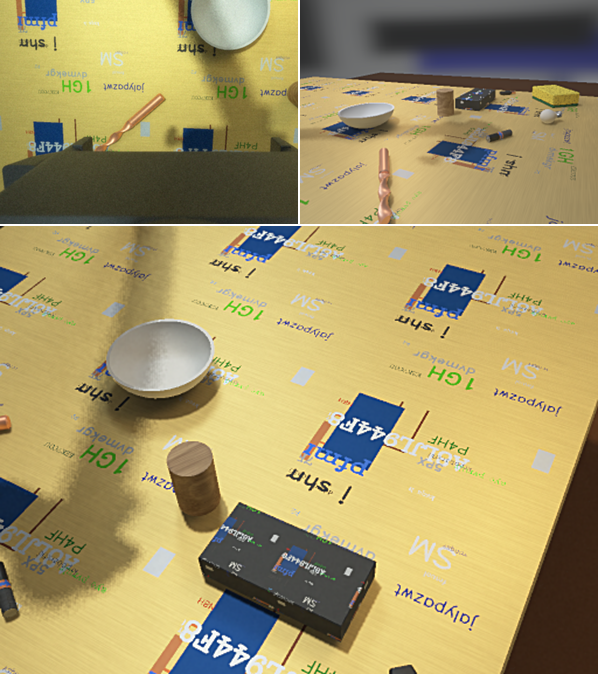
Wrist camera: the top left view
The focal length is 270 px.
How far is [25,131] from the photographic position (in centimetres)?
42.5

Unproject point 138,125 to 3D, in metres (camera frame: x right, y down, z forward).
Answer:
(-0.015, 0.020, 0.397)

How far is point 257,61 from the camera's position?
1.158ft

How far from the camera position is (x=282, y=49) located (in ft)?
1.131

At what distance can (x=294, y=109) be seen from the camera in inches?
14.09

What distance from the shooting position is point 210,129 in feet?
1.253

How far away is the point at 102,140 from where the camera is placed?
41.0 cm

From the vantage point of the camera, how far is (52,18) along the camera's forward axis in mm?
385

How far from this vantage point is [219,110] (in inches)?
14.74

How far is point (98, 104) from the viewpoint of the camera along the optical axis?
15.74 inches
